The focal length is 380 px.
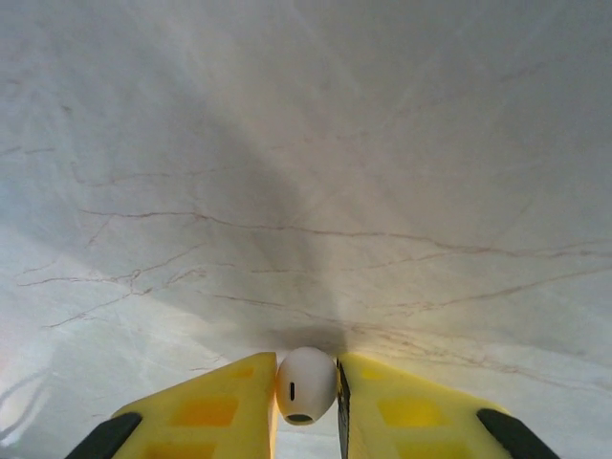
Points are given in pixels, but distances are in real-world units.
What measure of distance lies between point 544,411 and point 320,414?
5.1 cm

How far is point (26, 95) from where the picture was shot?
63 mm

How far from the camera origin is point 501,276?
63 mm

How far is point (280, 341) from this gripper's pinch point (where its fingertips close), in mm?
10

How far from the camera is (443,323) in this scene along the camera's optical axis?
74 millimetres

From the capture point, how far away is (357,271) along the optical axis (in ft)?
0.23

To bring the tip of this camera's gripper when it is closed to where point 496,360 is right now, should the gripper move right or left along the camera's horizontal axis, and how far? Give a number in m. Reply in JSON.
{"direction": "right", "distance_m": 0.039}

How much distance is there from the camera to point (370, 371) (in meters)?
0.08

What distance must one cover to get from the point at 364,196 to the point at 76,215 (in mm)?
63

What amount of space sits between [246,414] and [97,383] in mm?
114

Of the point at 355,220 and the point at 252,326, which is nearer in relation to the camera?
the point at 355,220

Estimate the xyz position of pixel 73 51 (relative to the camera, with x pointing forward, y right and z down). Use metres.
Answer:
(0.056, -0.034, -0.027)

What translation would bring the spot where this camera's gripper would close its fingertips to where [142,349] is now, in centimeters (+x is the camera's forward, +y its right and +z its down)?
(2.3, -5.1, 0.2)

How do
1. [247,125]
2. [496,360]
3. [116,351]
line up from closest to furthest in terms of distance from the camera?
[247,125] → [496,360] → [116,351]

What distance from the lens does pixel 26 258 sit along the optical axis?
0.10 metres

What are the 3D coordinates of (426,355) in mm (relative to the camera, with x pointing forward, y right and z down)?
(82, 27, 27)

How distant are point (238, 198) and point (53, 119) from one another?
3.5 centimetres

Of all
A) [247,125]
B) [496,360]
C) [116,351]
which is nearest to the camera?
[247,125]

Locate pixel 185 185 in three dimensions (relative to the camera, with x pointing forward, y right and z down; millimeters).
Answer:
(67, -21, -8)

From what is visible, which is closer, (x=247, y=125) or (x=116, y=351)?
(x=247, y=125)

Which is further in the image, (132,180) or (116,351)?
(116,351)

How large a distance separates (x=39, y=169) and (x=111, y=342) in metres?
0.07

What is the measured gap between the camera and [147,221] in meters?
0.08

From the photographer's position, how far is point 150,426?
0.196ft

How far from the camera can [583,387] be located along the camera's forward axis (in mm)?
76

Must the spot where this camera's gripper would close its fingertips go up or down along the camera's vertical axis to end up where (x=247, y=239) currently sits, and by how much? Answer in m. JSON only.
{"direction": "up", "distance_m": 0.033}

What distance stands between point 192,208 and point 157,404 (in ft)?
0.12
